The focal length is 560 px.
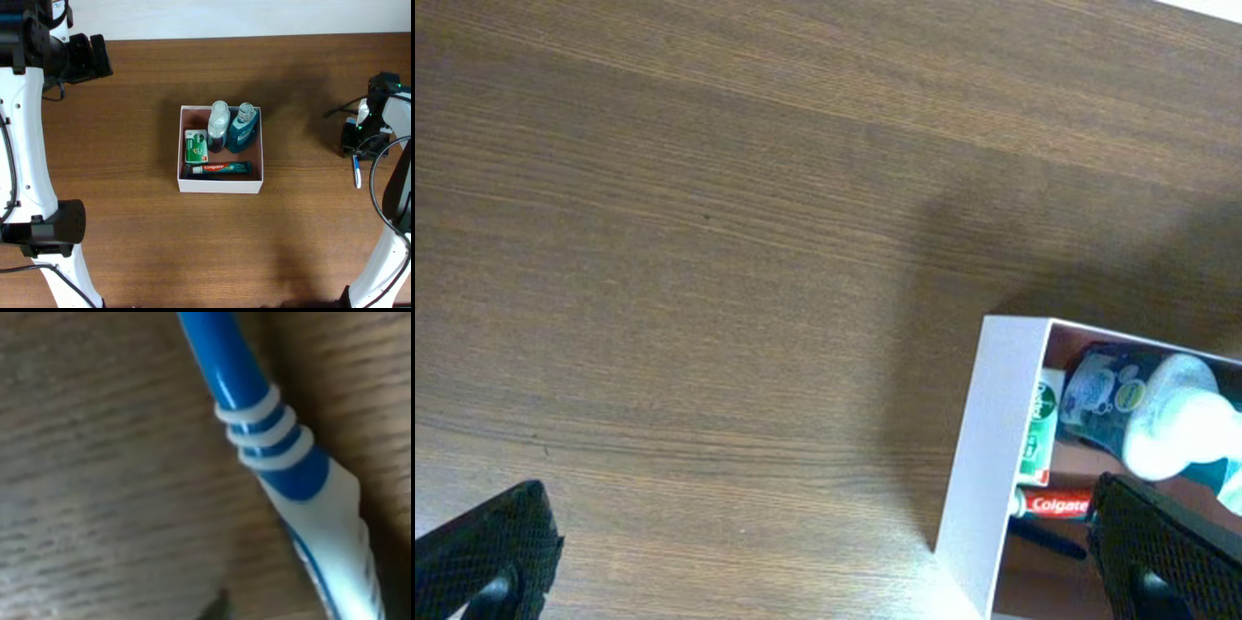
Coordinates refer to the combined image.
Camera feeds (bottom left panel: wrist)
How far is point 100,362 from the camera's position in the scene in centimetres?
7.9

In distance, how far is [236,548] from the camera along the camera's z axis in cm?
9.1

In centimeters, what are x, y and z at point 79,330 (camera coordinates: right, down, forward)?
(-1.6, -1.8, 7.7)

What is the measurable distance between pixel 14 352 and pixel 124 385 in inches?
0.59

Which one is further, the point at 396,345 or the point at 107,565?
the point at 107,565

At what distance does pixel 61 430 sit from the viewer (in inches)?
3.37

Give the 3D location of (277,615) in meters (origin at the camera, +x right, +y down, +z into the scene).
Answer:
(0.013, 0.026, 0.098)

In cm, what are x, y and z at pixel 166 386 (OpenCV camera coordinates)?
(-0.5, -1.1, 7.9)

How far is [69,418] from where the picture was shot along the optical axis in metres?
0.08

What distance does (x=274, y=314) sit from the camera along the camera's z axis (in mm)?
70

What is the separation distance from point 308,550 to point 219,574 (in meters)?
0.02

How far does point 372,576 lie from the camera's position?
84 millimetres

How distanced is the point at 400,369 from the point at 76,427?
4.7 cm

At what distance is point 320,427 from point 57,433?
0.125 ft

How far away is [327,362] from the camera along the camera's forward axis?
0.07 m

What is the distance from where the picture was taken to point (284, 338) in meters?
0.07

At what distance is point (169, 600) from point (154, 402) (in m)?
0.04

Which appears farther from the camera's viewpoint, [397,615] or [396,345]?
[397,615]

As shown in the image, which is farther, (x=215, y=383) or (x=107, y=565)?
(x=107, y=565)

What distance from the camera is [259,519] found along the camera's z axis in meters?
0.09

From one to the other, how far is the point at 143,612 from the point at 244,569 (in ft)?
0.07
